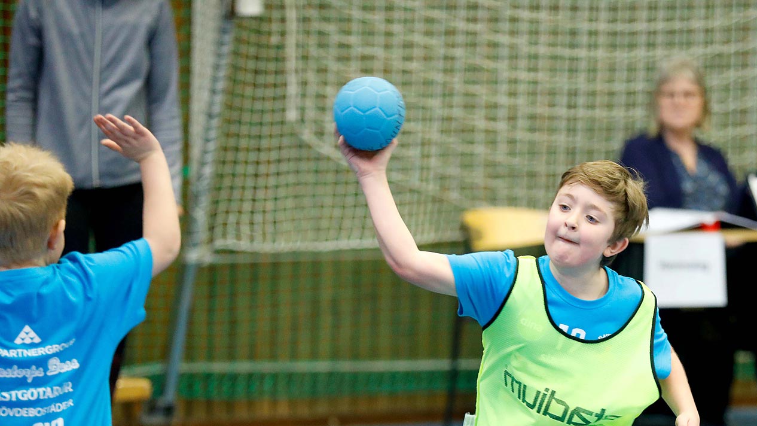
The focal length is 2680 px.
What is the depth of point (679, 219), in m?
11.750
